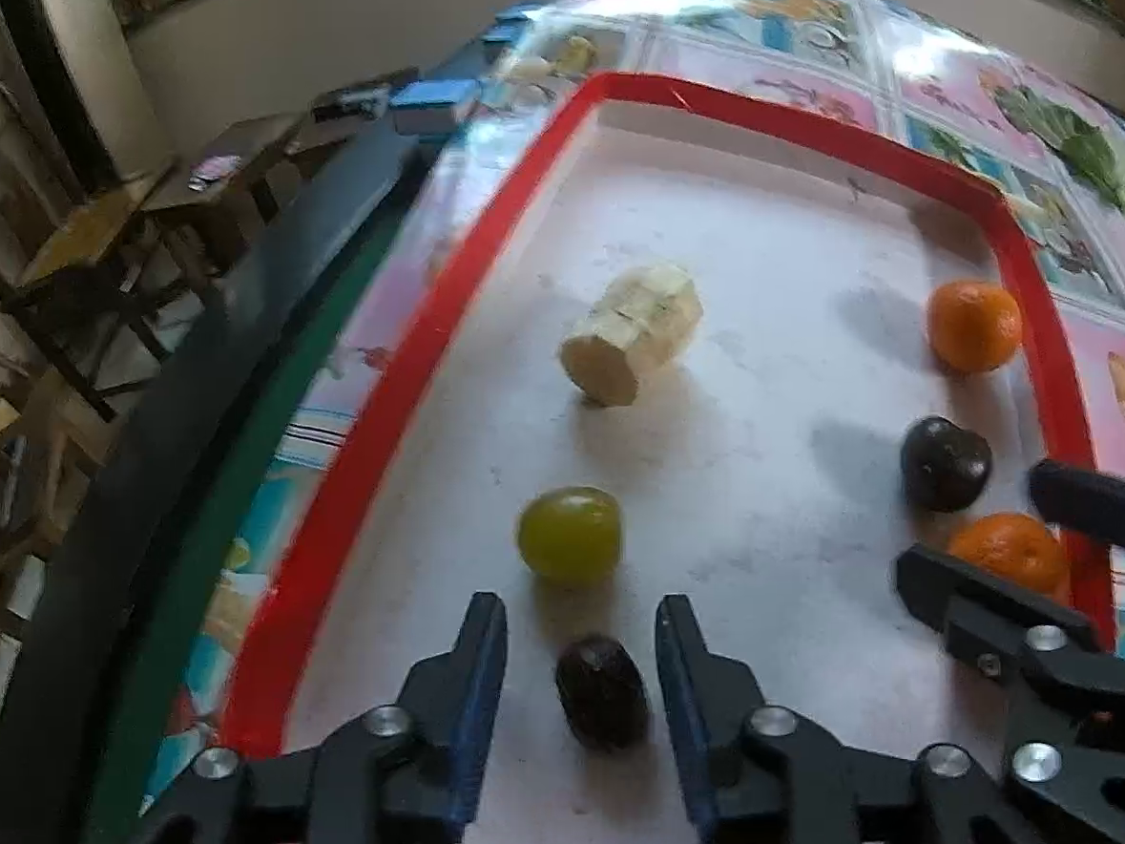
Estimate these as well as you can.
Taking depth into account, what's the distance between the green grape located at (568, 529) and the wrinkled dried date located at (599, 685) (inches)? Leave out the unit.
1.3
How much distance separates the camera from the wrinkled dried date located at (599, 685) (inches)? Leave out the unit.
4.4
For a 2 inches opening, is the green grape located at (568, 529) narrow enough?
yes
